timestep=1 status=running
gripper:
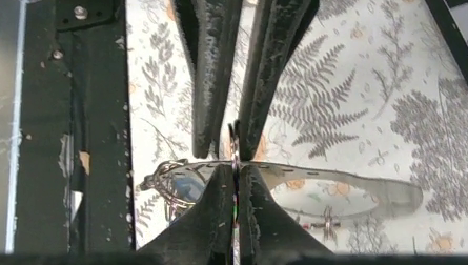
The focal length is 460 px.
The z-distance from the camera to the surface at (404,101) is 0.423 m.
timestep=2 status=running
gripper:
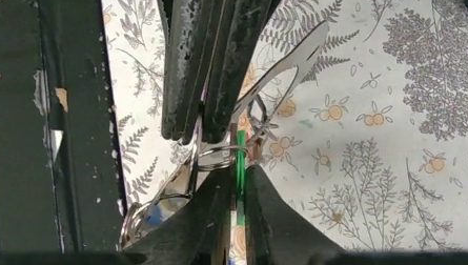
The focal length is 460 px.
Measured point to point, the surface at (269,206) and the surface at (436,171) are 0.317 m apart.
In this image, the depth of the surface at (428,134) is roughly 0.384 m.
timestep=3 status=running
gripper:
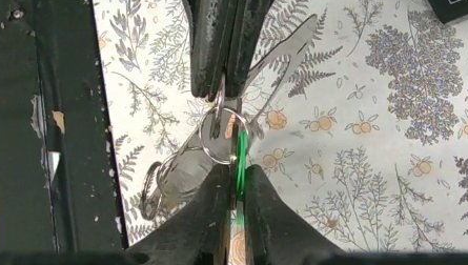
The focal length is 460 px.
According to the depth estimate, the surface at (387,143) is 0.405 m from the camera.
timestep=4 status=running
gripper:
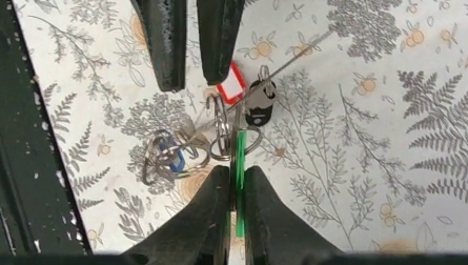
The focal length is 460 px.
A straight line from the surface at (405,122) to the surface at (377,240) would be 0.102 m long.
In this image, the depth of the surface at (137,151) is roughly 0.393 m.
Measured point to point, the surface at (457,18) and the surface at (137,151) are 0.299 m apart.
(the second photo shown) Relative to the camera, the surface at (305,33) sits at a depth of 0.411 m.
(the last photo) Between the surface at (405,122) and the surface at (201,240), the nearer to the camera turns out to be the surface at (201,240).
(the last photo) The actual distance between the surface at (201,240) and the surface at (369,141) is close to 0.321 m.
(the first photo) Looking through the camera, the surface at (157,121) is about 0.462 m away.
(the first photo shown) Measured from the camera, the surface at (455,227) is 0.383 m away.
